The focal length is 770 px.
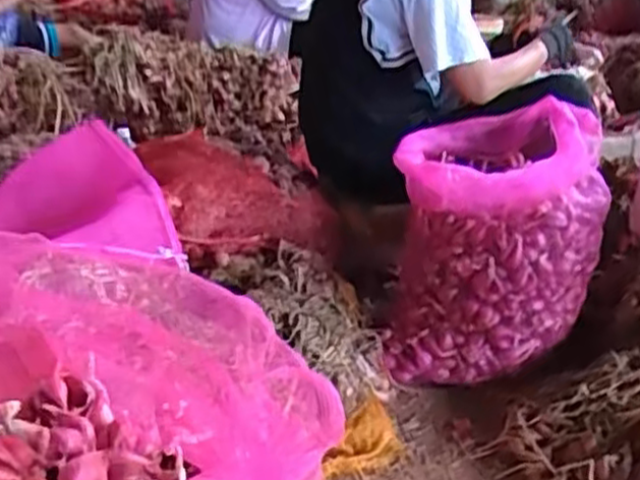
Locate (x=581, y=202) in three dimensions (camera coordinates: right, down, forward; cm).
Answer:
(42.1, -6.0, 123.4)

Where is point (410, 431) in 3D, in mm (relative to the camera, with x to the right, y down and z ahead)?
(141, 299, 1201)

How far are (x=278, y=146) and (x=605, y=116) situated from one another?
0.738 meters

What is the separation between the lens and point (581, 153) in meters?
1.231

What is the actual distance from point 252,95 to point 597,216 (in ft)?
3.573

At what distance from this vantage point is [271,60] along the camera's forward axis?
2163 mm

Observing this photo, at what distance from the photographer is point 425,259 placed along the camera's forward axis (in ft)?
4.121

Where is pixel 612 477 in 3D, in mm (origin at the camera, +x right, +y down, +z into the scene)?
(397, 323, 1041)

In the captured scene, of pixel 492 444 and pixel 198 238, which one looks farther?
pixel 198 238

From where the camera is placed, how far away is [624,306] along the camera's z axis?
123.6 cm

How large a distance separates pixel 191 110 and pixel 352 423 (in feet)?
3.274

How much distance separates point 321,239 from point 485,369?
476 millimetres

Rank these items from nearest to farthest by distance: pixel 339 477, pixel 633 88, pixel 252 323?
1. pixel 252 323
2. pixel 339 477
3. pixel 633 88

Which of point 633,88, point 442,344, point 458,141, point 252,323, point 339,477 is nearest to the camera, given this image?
point 252,323

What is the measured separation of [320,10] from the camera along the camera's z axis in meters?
1.926

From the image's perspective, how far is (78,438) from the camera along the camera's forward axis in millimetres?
499

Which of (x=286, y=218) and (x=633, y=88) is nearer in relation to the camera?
(x=286, y=218)

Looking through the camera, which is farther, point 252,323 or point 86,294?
point 86,294

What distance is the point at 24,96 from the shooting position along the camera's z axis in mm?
1708

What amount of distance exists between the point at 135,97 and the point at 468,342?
1094mm

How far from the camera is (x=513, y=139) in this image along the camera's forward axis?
57.39 inches

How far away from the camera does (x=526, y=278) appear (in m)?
1.195

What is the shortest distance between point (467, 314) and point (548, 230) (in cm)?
18.8
